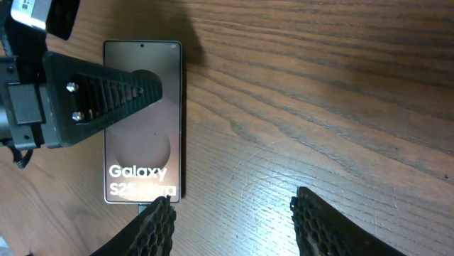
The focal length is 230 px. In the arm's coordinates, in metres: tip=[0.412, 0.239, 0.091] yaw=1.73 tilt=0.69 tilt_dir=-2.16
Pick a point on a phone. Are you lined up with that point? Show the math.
Phone: at (142, 139)
Going straight down, the gripper lands at: (291, 174)
Error right in the image: about -0.144 m
Error up in the image: about 0.025 m
Image right, in the arm's axes = (cos(yaw), sin(yaw)) = (cos(1.73), sin(1.73)) = (-0.159, 0.987)
Image up, in the arm's axes = (-sin(yaw), cos(yaw)) = (-0.987, -0.159)
Move = error right * image right + error up * image up = -0.144 * (-0.159, 0.987) + 0.025 * (-0.987, -0.159) = (-0.002, -0.146) m
New position = tip + move = (0.412, 0.239) + (-0.002, -0.146) = (0.410, 0.093) m
Distance to move = sqrt((-0.002)^2 + (-0.146)^2) = 0.146 m
Lined up (within 0.02 m)? 0.146 >= 0.02, so no
